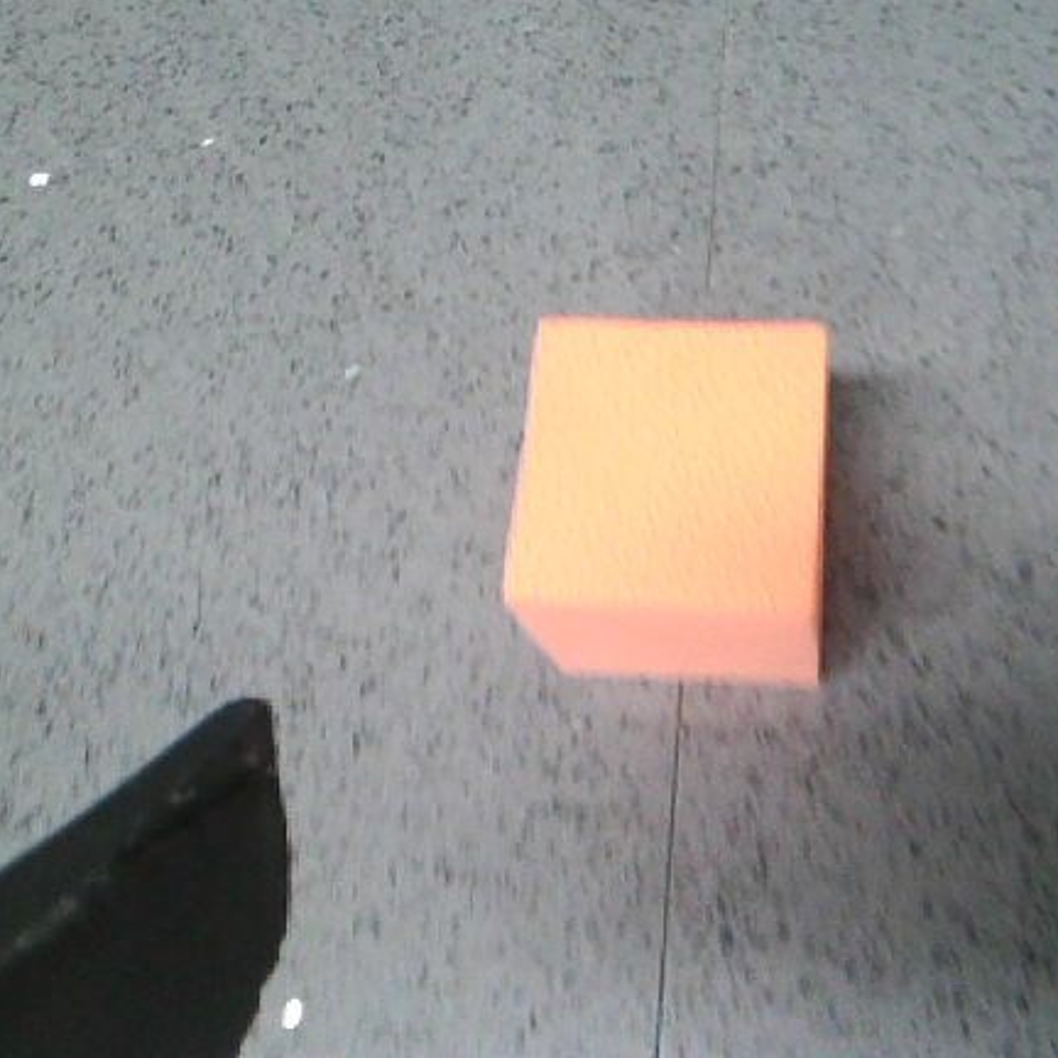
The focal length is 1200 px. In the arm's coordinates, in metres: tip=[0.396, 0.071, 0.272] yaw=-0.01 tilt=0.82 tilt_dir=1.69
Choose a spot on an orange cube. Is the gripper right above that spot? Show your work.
Orange cube: at (667, 513)
Going straight down, the gripper lands at: (786, 911)
Gap right in the picture ≈ -0.015 m
Gap up in the picture ≈ 0.067 m
Picture right, in the arm's axes = (cos(yaw), sin(yaw)) = (cos(-0.01), sin(-0.01)) = (1.000, -0.010)
Picture up, in the arm's axes = (-sin(yaw), cos(yaw)) = (0.010, 1.000)
Move = gap right × picture right + gap up × picture up = -0.015 × (1.000, -0.010) + 0.067 × (0.010, 1.000) = (-0.014, 0.067) m
New position = tip + move = (0.396, 0.071) + (-0.014, 0.067) = (0.382, 0.138) m
Distance to move = √((-0.014)² + 0.067²) = 0.068 m
Lined up (within 0.02 m)? 0.068 ≥ 0.02, so no
